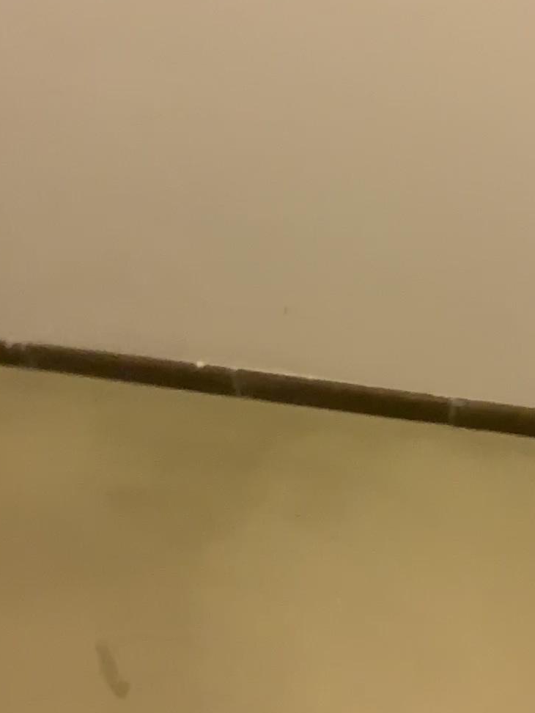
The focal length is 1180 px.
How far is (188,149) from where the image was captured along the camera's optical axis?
3.36 feet

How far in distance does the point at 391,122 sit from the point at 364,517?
528 millimetres

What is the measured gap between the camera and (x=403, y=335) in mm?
1225

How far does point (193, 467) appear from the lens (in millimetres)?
1367

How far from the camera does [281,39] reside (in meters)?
0.88

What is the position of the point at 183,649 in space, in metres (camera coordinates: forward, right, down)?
(1.26, -0.09, 0.31)

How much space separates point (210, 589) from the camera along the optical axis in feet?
4.24

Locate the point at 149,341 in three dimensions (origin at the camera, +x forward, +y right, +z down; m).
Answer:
(1.35, -0.13, -0.02)

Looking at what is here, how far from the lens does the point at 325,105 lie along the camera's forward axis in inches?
36.9

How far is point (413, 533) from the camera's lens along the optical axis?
1.30 metres

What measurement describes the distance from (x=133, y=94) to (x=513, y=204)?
332 millimetres

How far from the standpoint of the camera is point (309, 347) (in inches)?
50.5

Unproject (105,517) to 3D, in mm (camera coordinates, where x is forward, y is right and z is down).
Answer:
(1348, -180, 180)

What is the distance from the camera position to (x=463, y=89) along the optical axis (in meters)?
0.89
